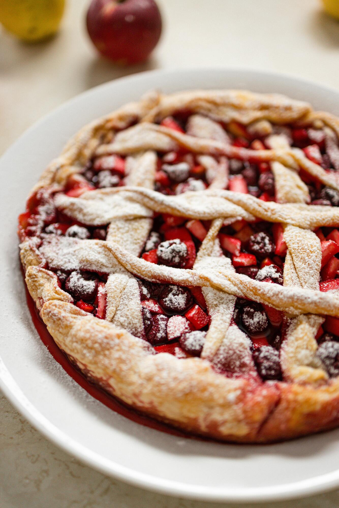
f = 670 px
[request] Tell me if the dark cherry at pixel (267, 362) is nearer to the camera than 8 in. Return a boolean.
[reply] False
[request] How far apart, point to point, are point (18, 337) and the dark cherry at pixel (267, 362)?
[reply] 5.7 in
[request] depth from camera for point (241, 356)
[reply] 14.6 in
[request] what's the real distance point (158, 263) to point (122, 211)
[reply] 1.6 in
[request] If I'm looking through this camera, how far away is point (122, 211)?
[reply] 16.6 in
[request] Could you estimate how far point (158, 263) is from the camera?
[reply] 16.1 in
[request] please estimate depth for point (18, 337)
[reply] 15.5 in
